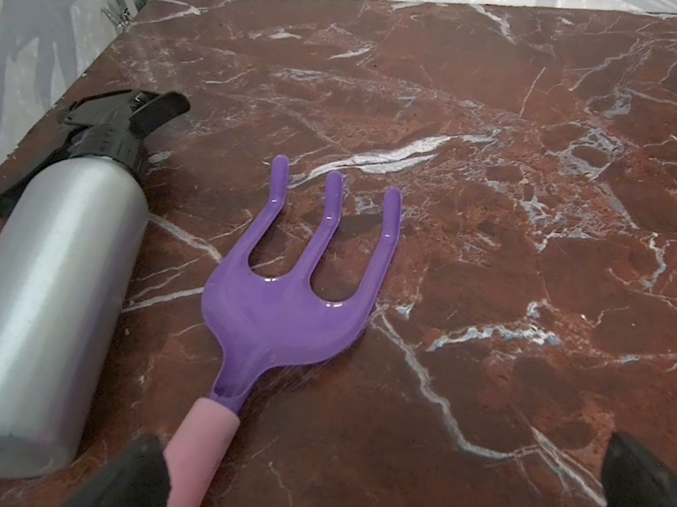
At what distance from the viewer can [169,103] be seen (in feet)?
0.780

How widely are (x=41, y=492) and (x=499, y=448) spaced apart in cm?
15.8

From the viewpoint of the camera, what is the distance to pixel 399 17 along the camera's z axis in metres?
0.340

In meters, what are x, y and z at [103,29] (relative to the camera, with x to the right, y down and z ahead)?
(-0.216, -0.197, 0.419)

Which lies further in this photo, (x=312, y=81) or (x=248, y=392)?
(x=312, y=81)

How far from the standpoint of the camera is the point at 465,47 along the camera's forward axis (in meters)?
0.310

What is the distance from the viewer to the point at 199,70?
12.39 inches

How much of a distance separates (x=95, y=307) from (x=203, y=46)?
0.741 ft

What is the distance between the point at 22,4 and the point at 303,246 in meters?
0.304

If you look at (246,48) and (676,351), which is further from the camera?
(246,48)

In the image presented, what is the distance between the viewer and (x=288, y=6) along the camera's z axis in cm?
36.1

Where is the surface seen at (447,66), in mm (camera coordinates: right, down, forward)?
(79, -125, 299)

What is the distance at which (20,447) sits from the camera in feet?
0.504

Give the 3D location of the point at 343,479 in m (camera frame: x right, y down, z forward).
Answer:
(0.003, 0.072, 0.163)

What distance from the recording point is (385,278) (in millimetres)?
205

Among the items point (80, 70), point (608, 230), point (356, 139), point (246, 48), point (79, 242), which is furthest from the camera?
point (80, 70)

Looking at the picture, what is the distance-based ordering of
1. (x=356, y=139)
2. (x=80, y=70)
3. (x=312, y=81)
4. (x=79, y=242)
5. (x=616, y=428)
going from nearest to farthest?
(x=616, y=428), (x=79, y=242), (x=356, y=139), (x=312, y=81), (x=80, y=70)

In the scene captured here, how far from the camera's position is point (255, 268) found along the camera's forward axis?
0.214 metres

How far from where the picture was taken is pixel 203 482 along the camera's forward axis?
0.156 m

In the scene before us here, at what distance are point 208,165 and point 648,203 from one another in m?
0.242

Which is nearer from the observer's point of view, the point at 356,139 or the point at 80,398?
the point at 80,398

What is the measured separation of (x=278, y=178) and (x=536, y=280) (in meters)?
0.133

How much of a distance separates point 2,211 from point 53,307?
106mm
